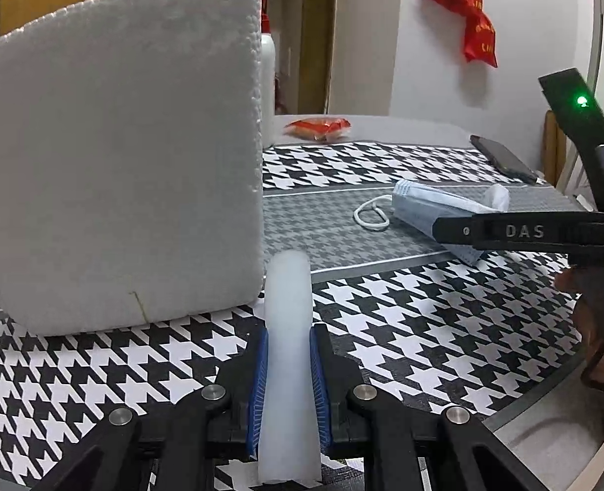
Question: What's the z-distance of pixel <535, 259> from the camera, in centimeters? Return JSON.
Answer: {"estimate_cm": 22.7}

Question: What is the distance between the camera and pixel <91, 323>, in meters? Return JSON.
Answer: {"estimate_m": 0.139}

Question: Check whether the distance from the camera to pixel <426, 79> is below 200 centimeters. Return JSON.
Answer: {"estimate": true}

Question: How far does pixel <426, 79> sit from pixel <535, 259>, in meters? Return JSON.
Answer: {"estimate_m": 1.354}

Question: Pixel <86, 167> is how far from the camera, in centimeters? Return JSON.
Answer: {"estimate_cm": 9.4}

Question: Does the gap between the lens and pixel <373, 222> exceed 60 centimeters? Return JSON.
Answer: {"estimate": false}

